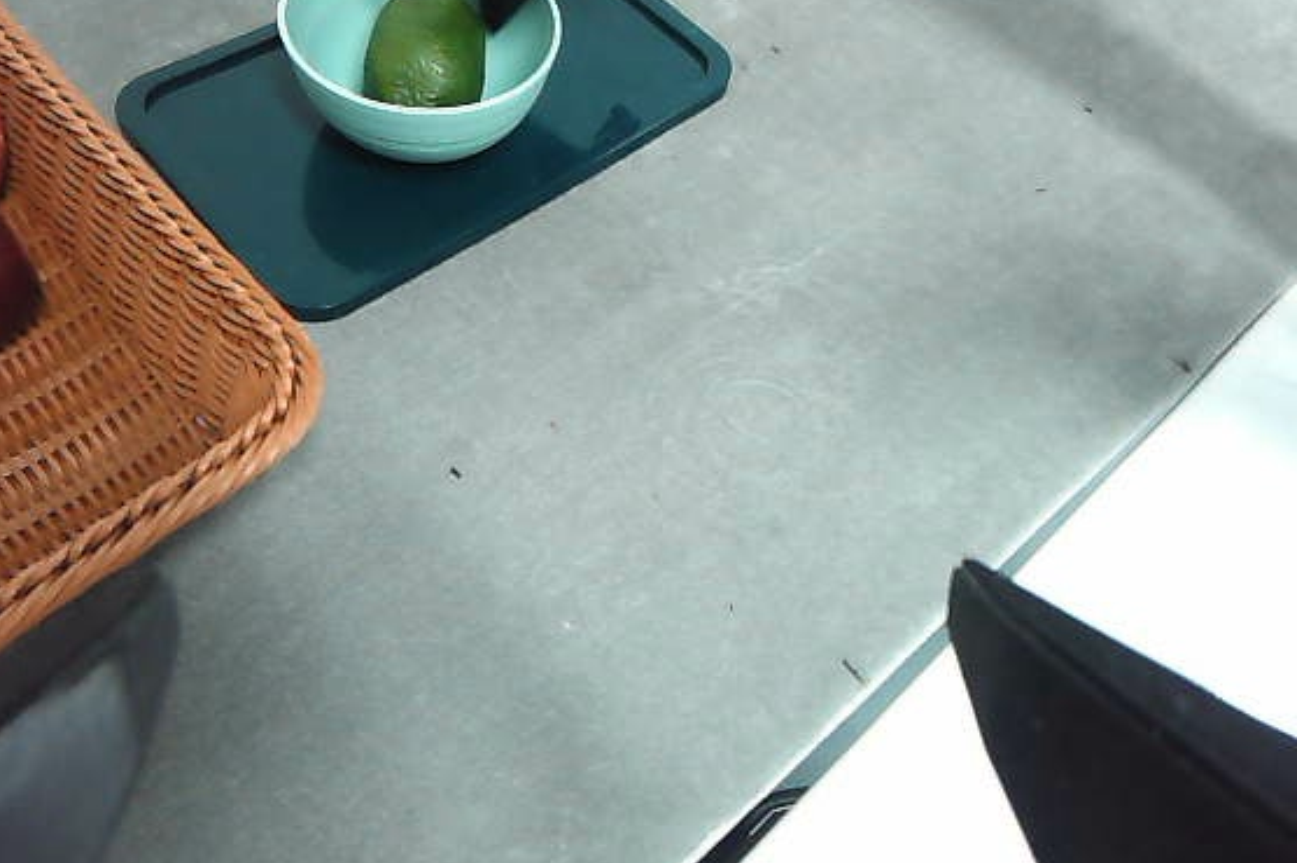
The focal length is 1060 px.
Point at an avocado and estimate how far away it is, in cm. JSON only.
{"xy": [428, 45], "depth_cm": 46.1}
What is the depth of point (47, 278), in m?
0.416
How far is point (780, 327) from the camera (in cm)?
45.4
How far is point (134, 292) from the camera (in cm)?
39.4
